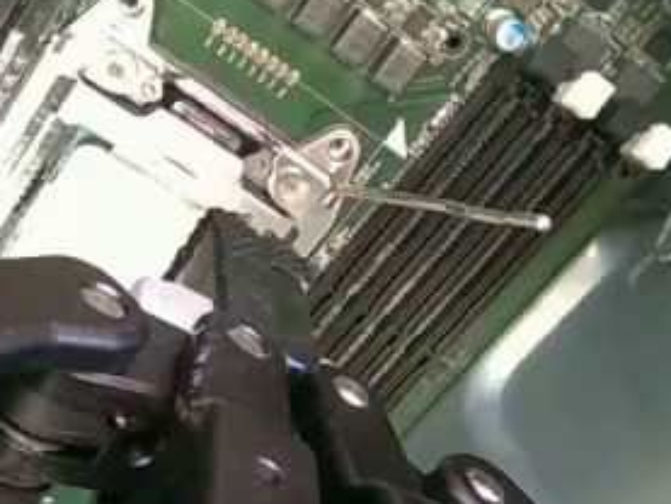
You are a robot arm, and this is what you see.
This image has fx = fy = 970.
**Question:** Looking at this photo, what's the depth of point 490,107, in cm?
**Answer:** 22.0

**Question:** Tell me how far into the scene point 42,10 sits, measured from the camera. [cm]
**Answer:** 20.0

**Question:** Please compare point 468,335 and point 219,386 and say which is nearer to the camera.
**Answer:** point 219,386

**Question:** Checking: how far is point 439,52 from my camera right now, in cm?
**Answer:** 21.7

